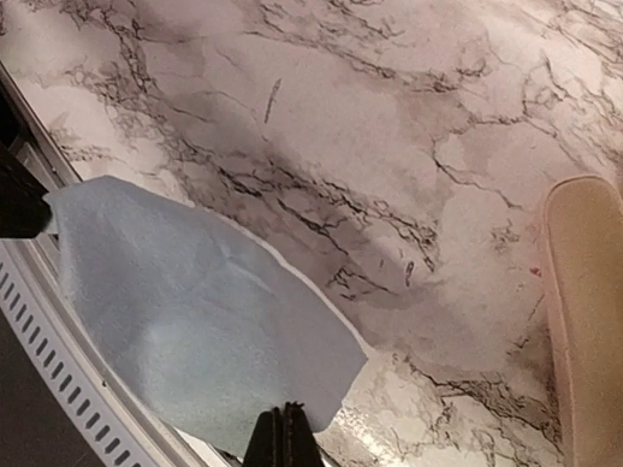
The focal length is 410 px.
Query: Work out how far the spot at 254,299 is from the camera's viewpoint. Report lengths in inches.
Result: roughly 4.0 inches
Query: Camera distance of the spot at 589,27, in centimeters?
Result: roughly 20.2 centimeters
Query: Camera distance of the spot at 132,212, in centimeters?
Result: roughly 10.5 centimeters
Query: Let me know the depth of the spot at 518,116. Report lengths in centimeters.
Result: roughly 20.7 centimeters
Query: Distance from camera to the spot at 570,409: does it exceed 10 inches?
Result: no
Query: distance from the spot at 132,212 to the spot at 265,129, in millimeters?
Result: roughly 140 millimeters
